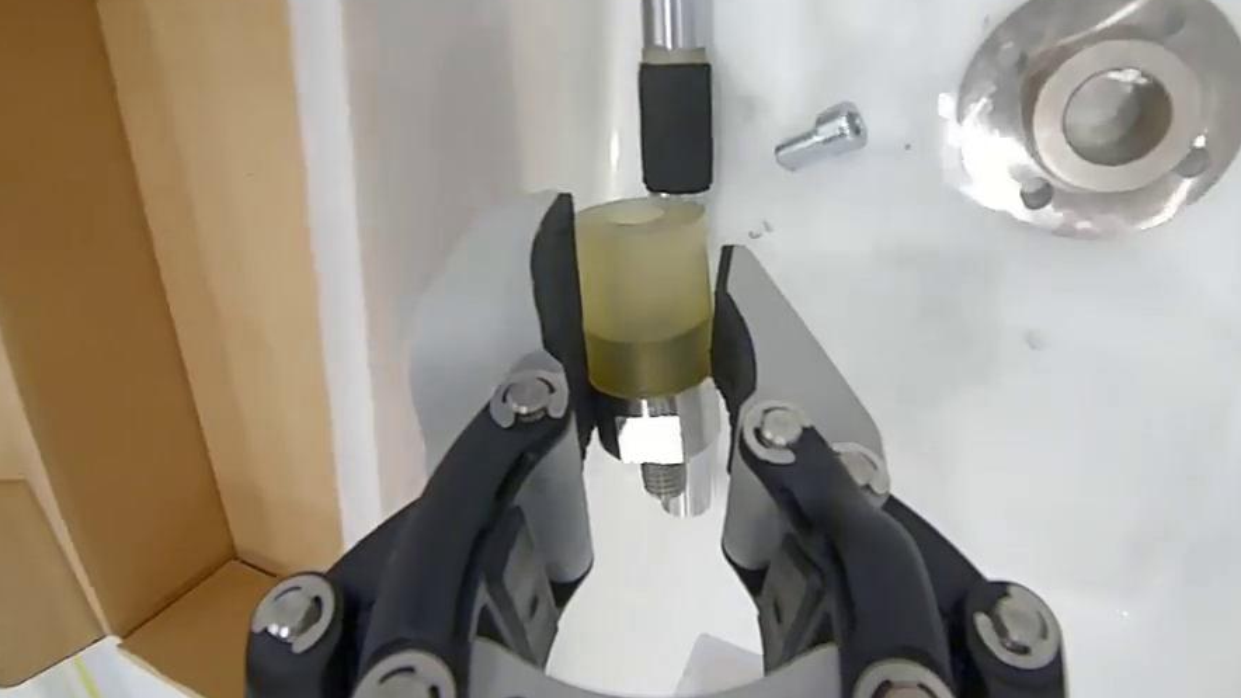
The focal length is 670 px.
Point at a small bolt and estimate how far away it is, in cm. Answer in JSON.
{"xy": [821, 135], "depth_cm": 17.2}
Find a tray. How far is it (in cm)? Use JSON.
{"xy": [1178, 631], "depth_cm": 16.9}
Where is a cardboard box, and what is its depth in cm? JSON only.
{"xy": [27, 142], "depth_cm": 25.6}
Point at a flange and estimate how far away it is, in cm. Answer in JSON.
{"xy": [1104, 106], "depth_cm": 14.5}
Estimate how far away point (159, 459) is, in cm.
31.3
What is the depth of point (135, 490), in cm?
30.4
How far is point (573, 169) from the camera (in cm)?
20.5
